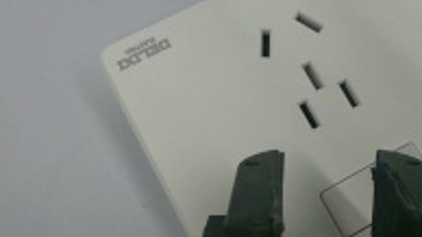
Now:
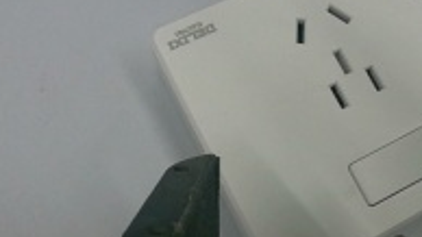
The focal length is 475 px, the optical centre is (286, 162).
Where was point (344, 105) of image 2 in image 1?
[316, 125]
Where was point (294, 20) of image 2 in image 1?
[259, 31]
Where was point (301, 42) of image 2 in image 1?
[266, 55]
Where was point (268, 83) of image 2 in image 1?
[230, 103]
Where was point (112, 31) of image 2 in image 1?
[65, 47]
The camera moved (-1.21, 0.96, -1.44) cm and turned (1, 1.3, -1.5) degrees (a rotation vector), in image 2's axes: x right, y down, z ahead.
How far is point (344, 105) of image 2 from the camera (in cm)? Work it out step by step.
Same point in image 1: (316, 125)
Lens distortion: small
Corrected for the turn = (316, 125) rotated by (-1, -1.3, 1.5) degrees = (306, 134)
Shift in x = 306 − 344 = -38 px
Pixels from centre = 306 − 286 = 20 px
Depth = (focal length × move right − pixels from centre × move ahead) ÷ shift = (475 × (-1.21) − 20 × (-1.44)) ÷ (-38) = (-574.75 − (-28.8)) ÷ (-38) = -545.95 ÷ (-38) = 14.4 cm
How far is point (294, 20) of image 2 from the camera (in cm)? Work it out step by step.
Same point in image 1: (259, 31)
Lens distortion: small
Corrected for the turn = (259, 31) rotated by (-1, -1.3, 1.5) degrees = (252, 39)
Shift in x = 252 − 294 = -42 px
Pixels from centre = 252 − 286 = -34 px
Depth = (focal length × move right − pixels from centre × move ahead) ÷ shift = (475 × (-1.21) − (-34) × (-1.44)) ÷ (-42) = (-574.75 − 48.96) ÷ (-42) = -623.71 ÷ (-42) = 14.9 cm
